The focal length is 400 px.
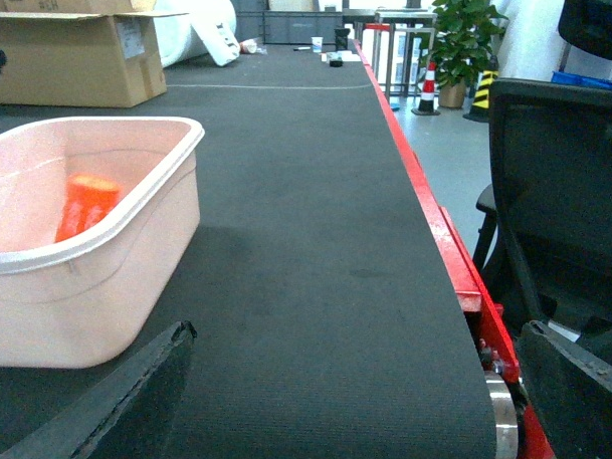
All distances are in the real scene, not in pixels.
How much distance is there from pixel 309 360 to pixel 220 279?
0.527 ft

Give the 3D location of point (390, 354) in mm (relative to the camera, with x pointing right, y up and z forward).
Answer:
(80, -118, 376)

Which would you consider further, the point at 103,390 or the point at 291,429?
the point at 291,429

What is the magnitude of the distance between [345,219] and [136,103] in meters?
0.933

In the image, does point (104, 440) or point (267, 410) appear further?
point (267, 410)

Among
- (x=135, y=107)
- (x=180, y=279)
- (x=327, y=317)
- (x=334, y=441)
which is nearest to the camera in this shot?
(x=334, y=441)

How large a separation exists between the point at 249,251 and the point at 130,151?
0.686 feet

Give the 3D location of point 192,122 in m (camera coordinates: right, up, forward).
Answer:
(-0.145, 0.137, 0.523)

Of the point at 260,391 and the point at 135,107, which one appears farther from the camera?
the point at 135,107

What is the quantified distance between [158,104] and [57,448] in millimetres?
1331

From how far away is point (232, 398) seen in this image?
344 mm

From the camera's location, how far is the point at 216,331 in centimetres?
40.3

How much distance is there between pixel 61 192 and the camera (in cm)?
55.6

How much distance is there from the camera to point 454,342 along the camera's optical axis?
388mm

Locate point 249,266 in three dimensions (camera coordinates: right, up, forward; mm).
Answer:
(-69, -46, 500)

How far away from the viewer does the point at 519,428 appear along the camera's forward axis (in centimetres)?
35.1

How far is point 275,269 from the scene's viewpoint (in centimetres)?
49.5

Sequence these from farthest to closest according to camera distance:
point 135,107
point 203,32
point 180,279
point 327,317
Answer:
point 203,32, point 135,107, point 180,279, point 327,317

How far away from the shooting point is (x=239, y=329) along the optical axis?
0.405 m

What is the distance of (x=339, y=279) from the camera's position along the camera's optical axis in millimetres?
474

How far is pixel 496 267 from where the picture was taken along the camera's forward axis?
0.956 meters

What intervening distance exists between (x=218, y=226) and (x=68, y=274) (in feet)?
1.031

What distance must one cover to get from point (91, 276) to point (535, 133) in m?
0.762
